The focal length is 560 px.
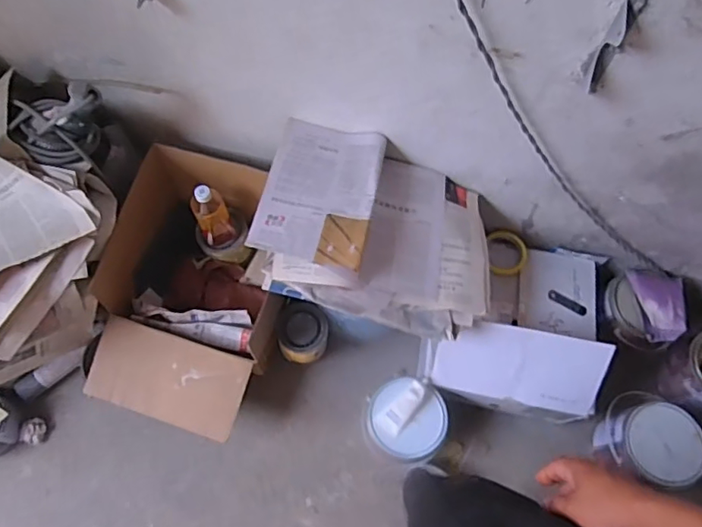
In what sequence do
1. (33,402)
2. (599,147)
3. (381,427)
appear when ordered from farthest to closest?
1. (33,402)
2. (381,427)
3. (599,147)

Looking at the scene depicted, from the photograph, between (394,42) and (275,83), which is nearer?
(394,42)

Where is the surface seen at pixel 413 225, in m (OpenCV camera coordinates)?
(0.118, -0.071, 1.058)

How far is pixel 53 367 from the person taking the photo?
124.8 cm

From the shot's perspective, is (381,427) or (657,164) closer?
(657,164)

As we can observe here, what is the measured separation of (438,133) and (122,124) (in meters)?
0.648

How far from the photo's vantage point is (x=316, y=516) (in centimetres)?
122.3

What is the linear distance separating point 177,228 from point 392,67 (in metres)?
0.707

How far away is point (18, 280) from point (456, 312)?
76.9cm

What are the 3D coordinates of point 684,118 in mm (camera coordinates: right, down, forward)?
(500, -218, 856)

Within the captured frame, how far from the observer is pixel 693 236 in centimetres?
116.3

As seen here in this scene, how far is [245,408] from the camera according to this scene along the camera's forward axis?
1.259 m

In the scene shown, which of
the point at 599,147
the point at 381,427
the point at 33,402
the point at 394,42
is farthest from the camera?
the point at 33,402

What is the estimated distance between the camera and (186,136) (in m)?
1.176

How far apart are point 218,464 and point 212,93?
2.569ft

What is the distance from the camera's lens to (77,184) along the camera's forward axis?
0.998 metres

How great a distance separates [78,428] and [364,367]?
664mm

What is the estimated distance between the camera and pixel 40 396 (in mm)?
1248

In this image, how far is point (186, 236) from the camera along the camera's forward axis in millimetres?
1360

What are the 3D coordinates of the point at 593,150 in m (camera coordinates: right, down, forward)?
(0.419, -0.196, 0.981)

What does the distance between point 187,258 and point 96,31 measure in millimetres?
584

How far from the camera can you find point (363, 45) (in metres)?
0.880
